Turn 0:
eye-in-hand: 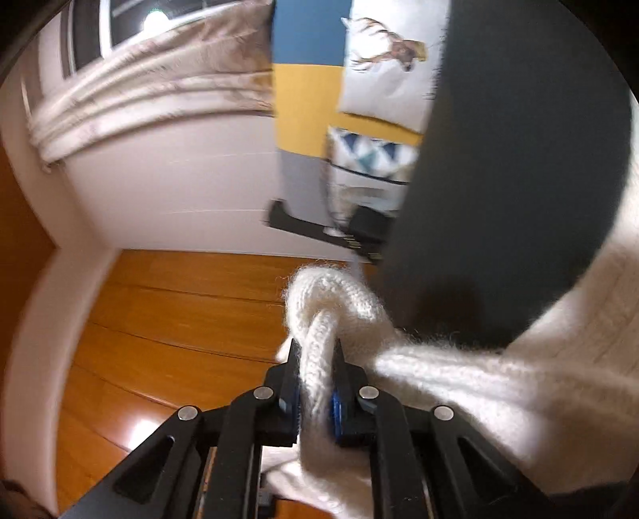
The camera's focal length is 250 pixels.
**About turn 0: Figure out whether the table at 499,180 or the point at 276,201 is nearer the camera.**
the table at 499,180

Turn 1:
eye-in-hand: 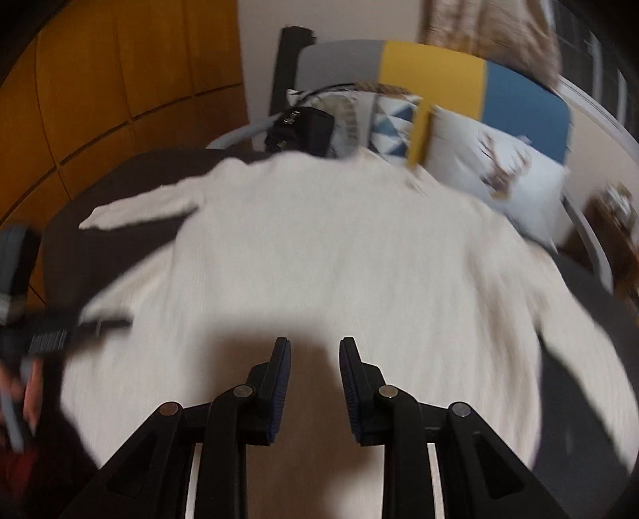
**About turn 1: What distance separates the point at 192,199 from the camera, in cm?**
31.6 cm

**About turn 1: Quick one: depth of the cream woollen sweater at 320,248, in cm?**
24.7 cm

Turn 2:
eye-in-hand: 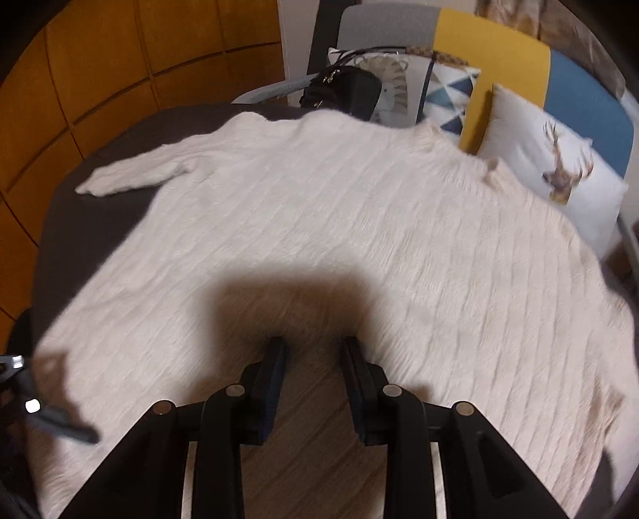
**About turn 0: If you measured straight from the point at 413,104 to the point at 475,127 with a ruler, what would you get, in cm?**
49.6 cm

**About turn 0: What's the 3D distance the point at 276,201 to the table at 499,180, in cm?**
128.4 cm

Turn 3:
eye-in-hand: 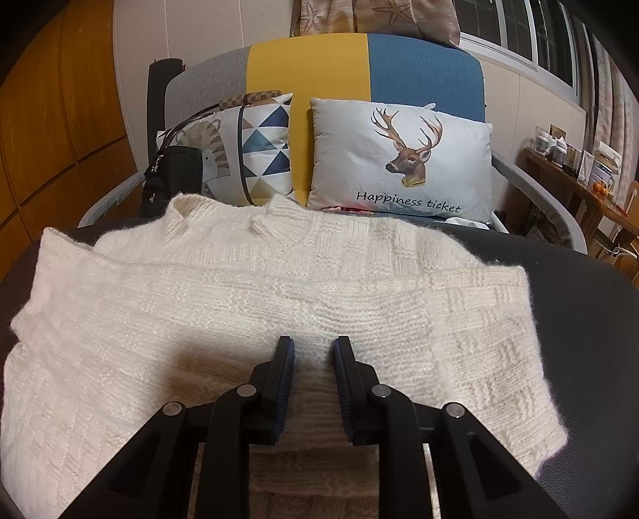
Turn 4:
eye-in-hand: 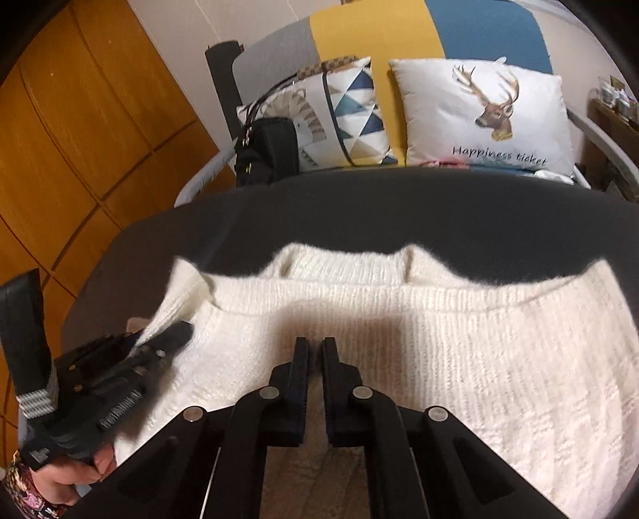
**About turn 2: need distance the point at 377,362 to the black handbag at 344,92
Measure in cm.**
64.0 cm

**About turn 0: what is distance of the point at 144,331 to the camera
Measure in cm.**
137.8 cm

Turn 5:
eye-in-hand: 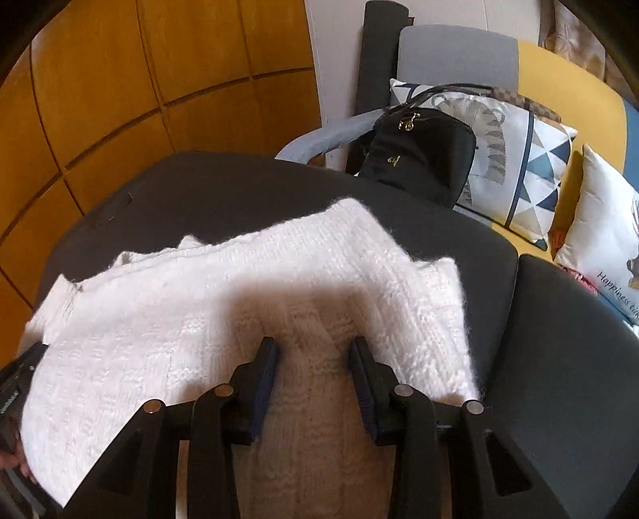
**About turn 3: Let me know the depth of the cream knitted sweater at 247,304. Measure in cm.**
13.8 cm

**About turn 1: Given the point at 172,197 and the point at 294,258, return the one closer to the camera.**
the point at 294,258

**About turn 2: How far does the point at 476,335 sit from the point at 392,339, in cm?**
5.0 cm

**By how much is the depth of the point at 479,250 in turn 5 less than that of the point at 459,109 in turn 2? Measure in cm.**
26.9 cm

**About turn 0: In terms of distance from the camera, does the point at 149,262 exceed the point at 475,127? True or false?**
true

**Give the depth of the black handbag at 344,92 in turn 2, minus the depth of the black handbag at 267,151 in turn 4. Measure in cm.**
-11.0 cm

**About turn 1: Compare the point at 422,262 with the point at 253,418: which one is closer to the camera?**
the point at 253,418

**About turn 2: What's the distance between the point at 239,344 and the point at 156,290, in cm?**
7.0 cm

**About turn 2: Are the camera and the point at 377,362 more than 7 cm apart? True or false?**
true

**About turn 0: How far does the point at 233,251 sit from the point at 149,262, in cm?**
79.9 cm

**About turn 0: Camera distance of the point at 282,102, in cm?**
73.8 cm

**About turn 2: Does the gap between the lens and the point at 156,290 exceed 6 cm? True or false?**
true

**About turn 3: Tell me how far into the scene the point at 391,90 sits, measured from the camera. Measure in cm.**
52.1 cm

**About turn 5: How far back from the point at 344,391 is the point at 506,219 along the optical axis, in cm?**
33.8 cm

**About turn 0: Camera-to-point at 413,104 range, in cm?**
50.7 cm

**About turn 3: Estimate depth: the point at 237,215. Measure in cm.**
23.1 cm

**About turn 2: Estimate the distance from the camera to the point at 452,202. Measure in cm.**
17.0 cm

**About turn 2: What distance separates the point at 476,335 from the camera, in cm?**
11.1 cm

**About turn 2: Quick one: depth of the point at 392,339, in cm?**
11.4 cm

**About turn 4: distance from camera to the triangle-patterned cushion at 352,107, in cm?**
53.3 cm

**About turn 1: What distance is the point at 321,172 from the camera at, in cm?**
35.4 cm

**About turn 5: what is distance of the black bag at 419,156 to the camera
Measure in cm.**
43.6 cm

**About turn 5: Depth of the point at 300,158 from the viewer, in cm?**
42.6 cm

